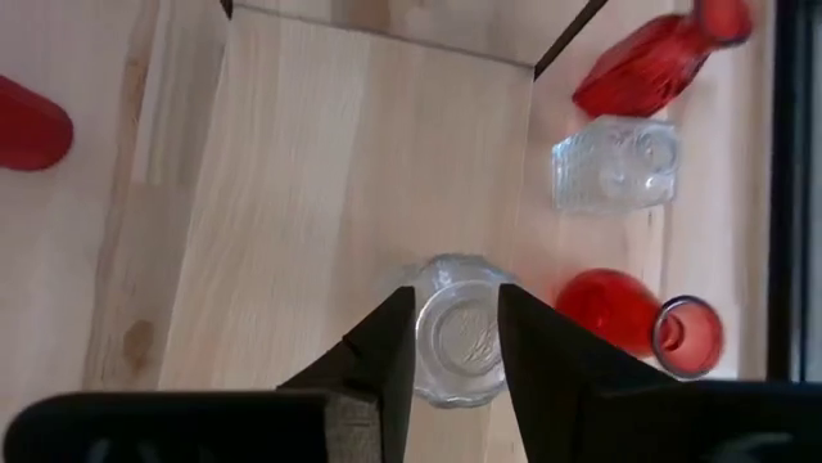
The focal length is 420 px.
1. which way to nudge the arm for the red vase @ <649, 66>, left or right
Measured against the claw, the red vase @ <649, 66> lies right.
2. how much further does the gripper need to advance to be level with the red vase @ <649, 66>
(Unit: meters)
Along the gripper's pointing direction, the red vase @ <649, 66> lies ahead of the fingertips by 0.191m.
